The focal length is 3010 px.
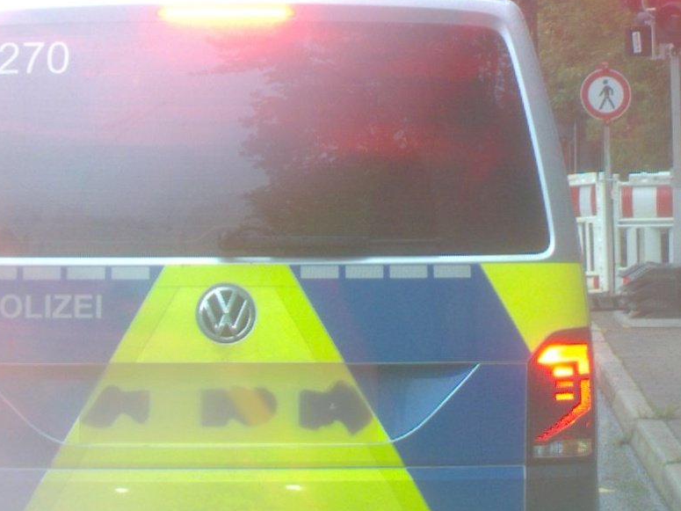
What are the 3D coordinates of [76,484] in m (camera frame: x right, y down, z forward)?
(-0.61, 0.53, 6.98)

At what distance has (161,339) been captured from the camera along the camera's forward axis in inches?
275

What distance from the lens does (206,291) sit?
22.9 feet

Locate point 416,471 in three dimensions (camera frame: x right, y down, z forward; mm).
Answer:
(178, 499, 7017)

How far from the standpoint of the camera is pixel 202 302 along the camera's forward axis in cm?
697

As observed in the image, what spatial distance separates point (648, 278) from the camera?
2264 centimetres

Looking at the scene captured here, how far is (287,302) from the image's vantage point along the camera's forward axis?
275 inches

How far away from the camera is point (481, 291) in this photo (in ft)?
23.1

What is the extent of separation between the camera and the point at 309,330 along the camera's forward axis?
23.0ft

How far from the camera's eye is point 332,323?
7016 mm

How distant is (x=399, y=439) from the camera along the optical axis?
7.03 meters
